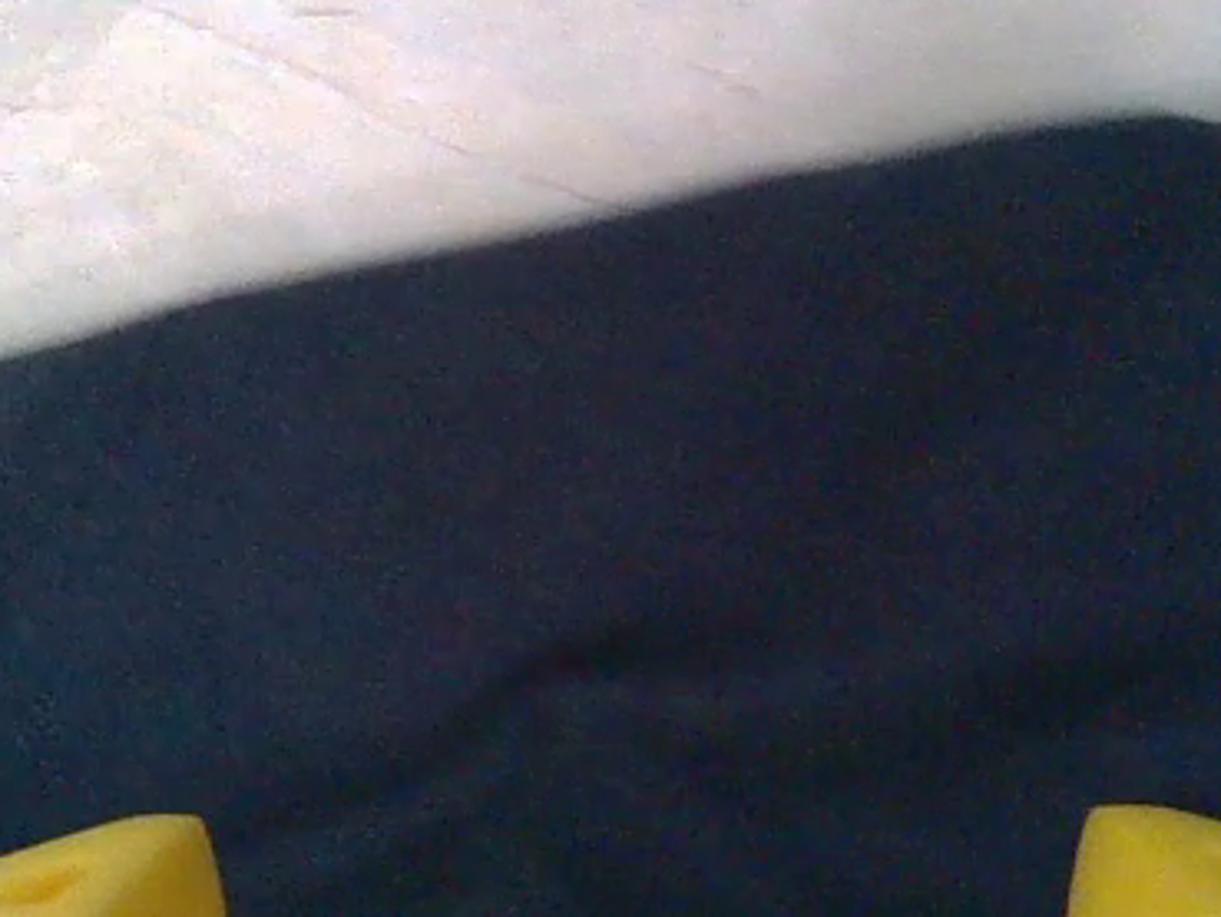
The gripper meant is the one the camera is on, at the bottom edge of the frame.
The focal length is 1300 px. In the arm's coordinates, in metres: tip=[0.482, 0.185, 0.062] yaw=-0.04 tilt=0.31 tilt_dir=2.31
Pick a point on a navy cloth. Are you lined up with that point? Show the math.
Navy cloth: pixel (646, 627)
Spot straight below the gripper: (727, 645)
Error right in the image ~ -0.008 m
Error up in the image ~ 0.001 m
Image right, in the arm's axes = (cos(yaw), sin(yaw)) = (cos(-0.04), sin(-0.04)) = (0.999, -0.040)
Image up, in the arm's axes = (-sin(yaw), cos(yaw)) = (0.040, 0.999)
Move = error right * image right + error up * image up = -0.008 * (0.999, -0.040) + 0.001 * (0.040, 0.999) = (-0.008, 0.001) m
New position = tip + move = (0.482, 0.185) + (-0.008, 0.001) = (0.474, 0.186) m
Length of the move = sqrt((-0.008)**2 + 0.001**2) = 0.008 m
Lined up (within 0.02 m)? 0.008 < 0.02, so yes
